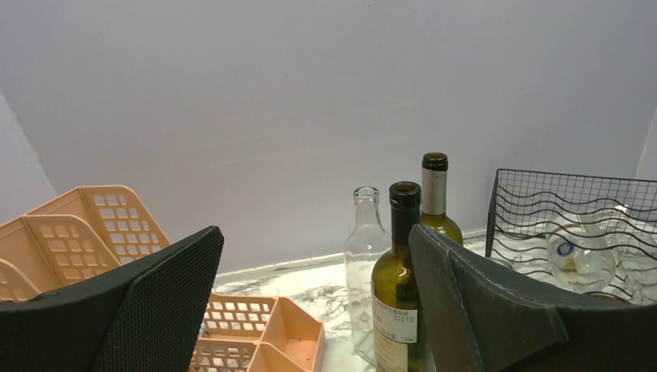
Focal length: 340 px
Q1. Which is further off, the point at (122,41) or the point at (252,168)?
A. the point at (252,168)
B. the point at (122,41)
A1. A

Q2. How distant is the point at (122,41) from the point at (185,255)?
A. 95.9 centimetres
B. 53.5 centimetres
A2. B

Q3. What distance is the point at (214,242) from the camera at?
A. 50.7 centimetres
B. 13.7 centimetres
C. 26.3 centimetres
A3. B

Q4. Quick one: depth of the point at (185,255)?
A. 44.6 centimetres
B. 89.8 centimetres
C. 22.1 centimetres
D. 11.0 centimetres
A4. D

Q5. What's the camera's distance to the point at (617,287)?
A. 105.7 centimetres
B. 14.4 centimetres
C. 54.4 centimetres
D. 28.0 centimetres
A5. C

